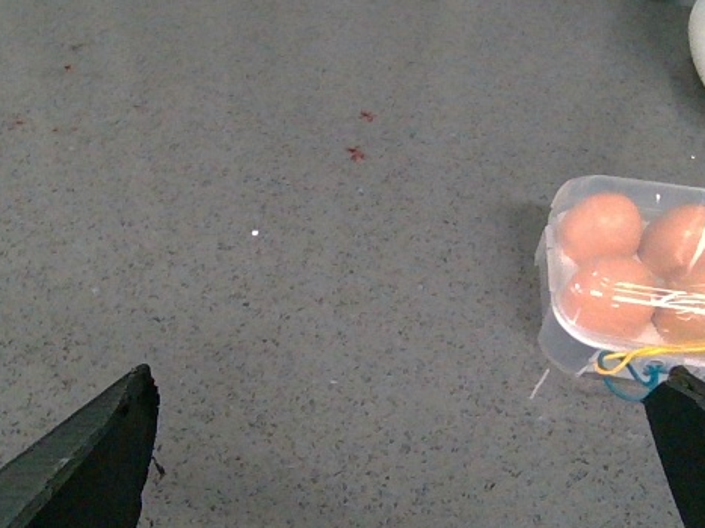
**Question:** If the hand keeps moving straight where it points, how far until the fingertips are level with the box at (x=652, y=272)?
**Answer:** 0.173 m

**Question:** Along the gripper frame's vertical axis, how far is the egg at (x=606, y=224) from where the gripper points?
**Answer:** 0.068 m down

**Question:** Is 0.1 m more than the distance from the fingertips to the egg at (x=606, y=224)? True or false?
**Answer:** false

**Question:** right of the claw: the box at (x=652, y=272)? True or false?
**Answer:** true

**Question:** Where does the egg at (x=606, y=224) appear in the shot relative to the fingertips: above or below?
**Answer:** above

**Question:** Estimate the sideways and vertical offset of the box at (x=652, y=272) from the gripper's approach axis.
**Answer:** 0.140 m right and 0.081 m down

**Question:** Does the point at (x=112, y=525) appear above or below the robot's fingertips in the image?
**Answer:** below

